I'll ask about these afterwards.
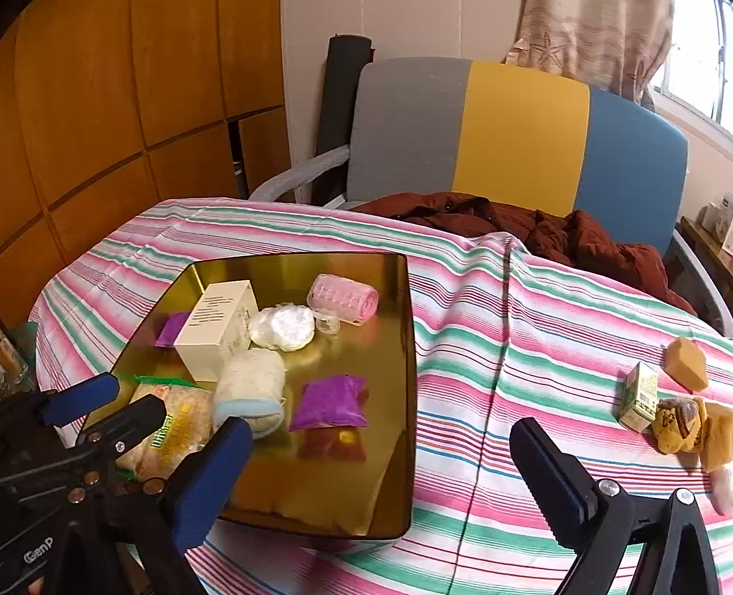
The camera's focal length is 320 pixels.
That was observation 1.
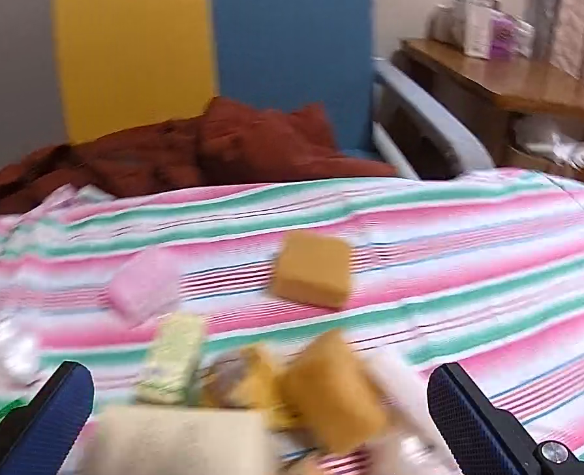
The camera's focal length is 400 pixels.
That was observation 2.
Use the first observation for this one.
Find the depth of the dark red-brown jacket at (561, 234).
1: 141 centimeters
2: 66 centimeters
2
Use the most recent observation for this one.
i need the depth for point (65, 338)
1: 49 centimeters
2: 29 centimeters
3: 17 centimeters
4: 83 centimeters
2
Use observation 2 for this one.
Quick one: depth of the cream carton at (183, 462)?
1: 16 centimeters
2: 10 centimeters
1
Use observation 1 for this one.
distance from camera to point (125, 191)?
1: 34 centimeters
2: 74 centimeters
2
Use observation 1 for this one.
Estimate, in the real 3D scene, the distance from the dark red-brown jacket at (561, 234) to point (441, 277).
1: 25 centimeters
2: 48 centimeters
2
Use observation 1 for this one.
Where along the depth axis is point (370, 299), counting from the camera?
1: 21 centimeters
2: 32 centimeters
2
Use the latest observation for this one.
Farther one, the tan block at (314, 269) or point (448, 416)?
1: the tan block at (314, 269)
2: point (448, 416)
1
